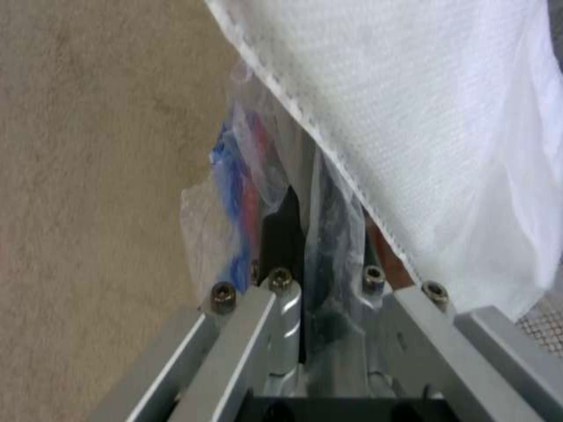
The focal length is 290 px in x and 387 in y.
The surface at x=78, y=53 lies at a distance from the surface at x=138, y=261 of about 23.7 cm.
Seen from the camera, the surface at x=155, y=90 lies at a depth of 42.0 cm.
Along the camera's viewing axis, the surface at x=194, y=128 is 43.1 cm out.
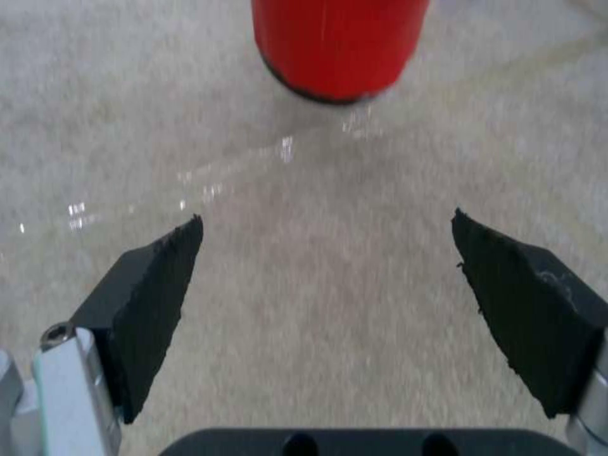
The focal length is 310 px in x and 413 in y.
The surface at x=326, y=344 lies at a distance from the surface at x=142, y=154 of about 26.9 cm.
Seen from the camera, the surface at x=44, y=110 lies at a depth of 37.7 cm.
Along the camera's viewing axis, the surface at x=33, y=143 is 34.9 cm out.
